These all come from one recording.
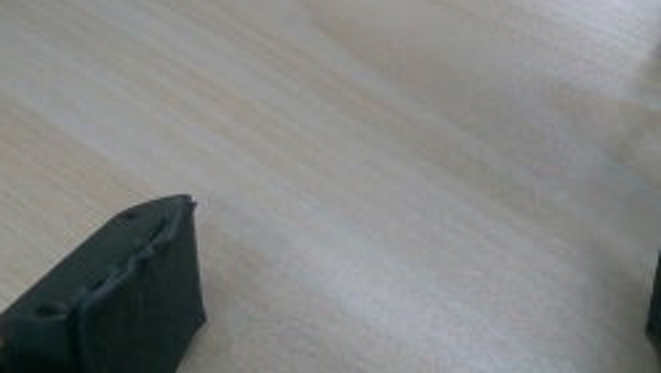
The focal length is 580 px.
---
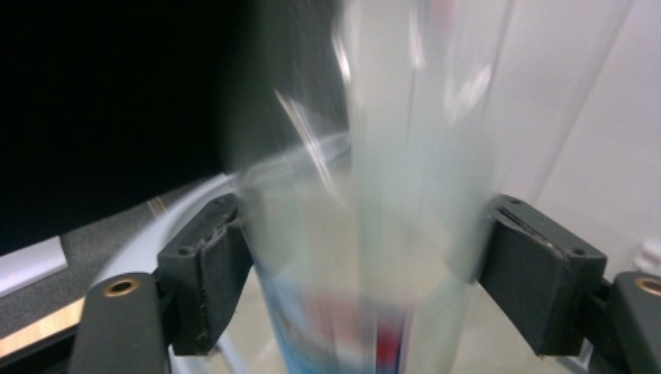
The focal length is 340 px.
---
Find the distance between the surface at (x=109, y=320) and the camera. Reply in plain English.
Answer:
The surface at (x=109, y=320) sits about 55 millimeters away.
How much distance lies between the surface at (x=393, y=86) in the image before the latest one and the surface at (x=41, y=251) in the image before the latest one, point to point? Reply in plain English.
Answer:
roughly 79 millimeters
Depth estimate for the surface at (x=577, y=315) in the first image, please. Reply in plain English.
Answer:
Estimated at 102 millimeters.
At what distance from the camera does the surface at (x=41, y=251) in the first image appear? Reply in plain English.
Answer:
I'd estimate 116 millimeters.
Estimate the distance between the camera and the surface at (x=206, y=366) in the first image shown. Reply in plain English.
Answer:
Its depth is about 103 millimeters.
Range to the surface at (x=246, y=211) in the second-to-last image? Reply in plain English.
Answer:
Estimated at 116 millimeters.
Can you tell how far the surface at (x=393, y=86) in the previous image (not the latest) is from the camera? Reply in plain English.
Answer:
Close to 128 millimeters.
